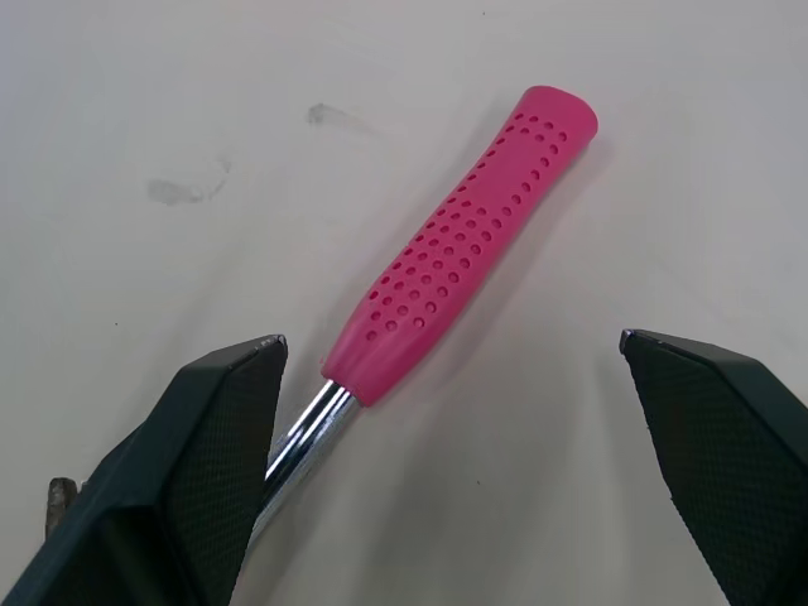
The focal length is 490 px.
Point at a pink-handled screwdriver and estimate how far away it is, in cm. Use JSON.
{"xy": [419, 296], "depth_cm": 11.5}
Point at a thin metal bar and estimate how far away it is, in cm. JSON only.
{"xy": [293, 457], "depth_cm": 10.9}
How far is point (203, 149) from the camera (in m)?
0.158
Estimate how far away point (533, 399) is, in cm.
11.4
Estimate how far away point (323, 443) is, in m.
0.111
